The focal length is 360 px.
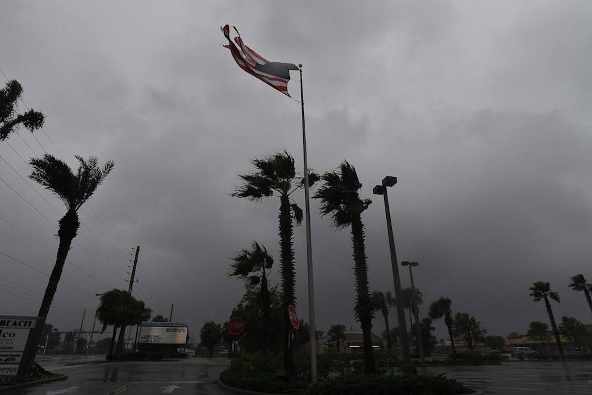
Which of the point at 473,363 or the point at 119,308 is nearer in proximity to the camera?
the point at 473,363

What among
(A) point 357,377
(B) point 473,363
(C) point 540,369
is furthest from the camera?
(B) point 473,363

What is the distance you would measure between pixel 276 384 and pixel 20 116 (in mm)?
16684

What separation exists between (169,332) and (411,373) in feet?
160

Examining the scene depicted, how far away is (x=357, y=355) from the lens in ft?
52.7

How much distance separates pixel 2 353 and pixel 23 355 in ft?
2.29

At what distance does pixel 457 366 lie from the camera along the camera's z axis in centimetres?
3459

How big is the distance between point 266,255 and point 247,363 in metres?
4.90

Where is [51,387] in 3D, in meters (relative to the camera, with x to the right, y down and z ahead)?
(-10.12, 7.85, 15.01)

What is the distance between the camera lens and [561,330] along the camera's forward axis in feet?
240

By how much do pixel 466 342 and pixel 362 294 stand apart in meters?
62.3

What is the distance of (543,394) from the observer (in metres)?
12.4

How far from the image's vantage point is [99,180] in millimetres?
21078

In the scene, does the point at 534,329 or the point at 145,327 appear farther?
the point at 534,329

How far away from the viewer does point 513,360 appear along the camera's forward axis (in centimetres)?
4962

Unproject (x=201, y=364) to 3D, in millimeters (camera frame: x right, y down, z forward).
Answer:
(-9816, 17286, 37656)

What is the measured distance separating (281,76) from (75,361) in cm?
4044

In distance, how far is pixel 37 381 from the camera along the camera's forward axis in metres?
16.1

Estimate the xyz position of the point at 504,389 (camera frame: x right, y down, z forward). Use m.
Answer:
(8.21, 7.54, 14.28)

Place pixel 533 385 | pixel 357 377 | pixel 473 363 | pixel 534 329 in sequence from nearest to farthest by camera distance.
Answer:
pixel 357 377, pixel 533 385, pixel 473 363, pixel 534 329

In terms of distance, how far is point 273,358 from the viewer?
16766 millimetres

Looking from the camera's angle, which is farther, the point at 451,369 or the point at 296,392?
the point at 451,369

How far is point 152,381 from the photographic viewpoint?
17.9 m
